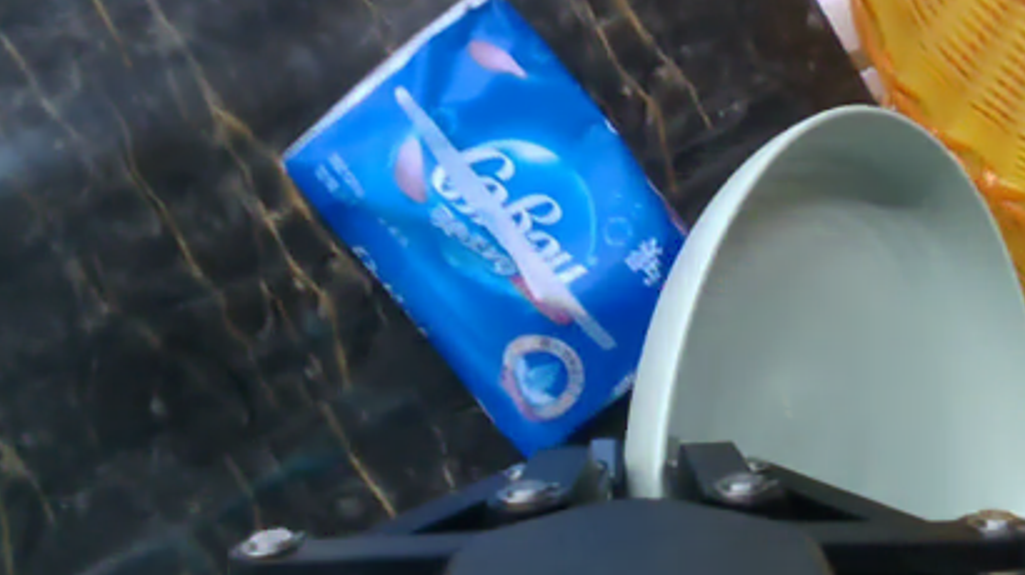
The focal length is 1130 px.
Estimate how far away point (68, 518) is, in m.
0.437
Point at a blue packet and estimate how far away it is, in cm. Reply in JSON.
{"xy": [466, 171], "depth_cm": 39.2}
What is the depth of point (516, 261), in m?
0.391
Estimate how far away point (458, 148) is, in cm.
39.2
